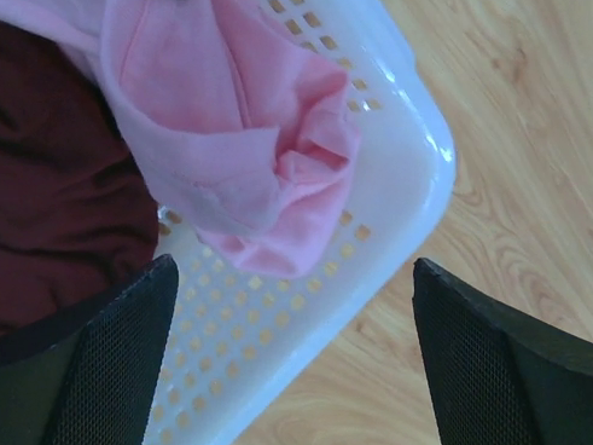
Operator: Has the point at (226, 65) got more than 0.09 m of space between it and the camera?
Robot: Yes
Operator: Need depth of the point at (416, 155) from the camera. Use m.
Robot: About 0.191 m
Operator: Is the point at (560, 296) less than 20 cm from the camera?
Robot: No
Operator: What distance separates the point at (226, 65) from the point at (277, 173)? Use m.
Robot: About 0.043 m
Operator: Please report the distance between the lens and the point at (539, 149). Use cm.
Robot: About 34.7 cm
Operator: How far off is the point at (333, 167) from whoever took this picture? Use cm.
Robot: About 18.1 cm
